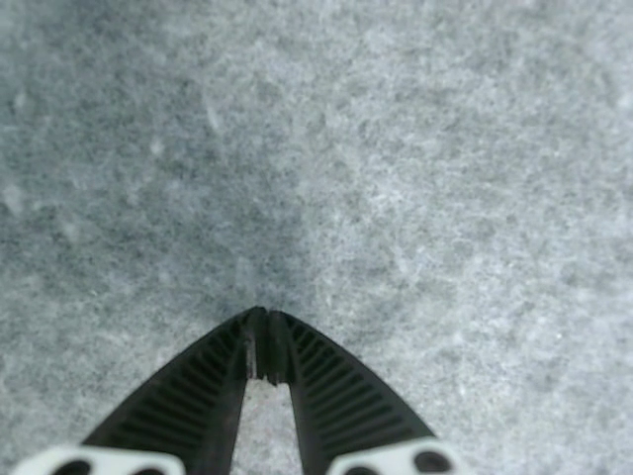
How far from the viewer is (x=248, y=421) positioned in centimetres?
13.0

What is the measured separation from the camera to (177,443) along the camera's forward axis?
0.080 m

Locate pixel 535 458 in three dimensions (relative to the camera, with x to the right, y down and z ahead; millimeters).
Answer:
(65, 65, 130)

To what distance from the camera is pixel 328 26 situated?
112mm

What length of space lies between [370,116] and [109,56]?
0.068 metres

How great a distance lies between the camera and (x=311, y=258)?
122 mm

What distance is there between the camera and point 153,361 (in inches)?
5.04

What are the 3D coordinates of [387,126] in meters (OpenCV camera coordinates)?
(0.020, -0.028, 0.116)

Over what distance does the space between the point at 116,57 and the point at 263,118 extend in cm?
4.0

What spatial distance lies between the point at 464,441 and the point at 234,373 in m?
0.074

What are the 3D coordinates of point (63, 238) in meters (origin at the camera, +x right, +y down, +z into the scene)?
(-0.067, 0.002, 0.123)

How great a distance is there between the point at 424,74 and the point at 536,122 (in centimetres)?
3.1

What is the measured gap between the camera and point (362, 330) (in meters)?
0.125

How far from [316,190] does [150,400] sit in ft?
0.207

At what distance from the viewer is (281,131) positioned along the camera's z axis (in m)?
0.117

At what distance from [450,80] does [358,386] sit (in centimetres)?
7.7

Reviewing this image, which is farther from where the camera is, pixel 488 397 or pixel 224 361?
pixel 488 397

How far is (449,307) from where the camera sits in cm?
12.3

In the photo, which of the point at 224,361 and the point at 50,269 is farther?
the point at 50,269

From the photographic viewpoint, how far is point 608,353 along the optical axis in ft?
0.407

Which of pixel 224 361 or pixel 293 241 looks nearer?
pixel 224 361
